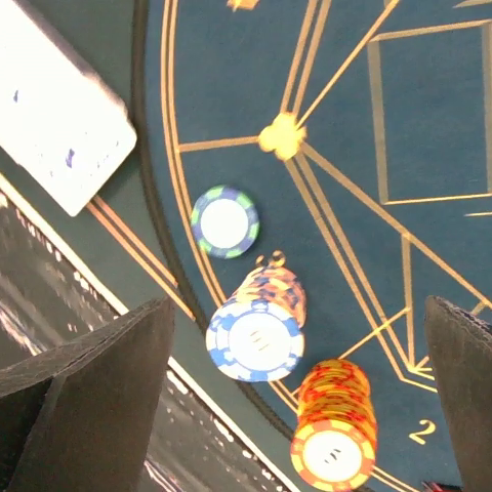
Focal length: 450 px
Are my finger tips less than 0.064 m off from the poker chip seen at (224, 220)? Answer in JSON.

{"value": false}

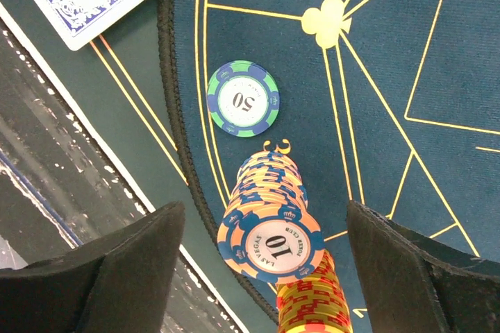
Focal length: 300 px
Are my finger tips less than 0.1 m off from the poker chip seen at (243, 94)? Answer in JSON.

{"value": true}

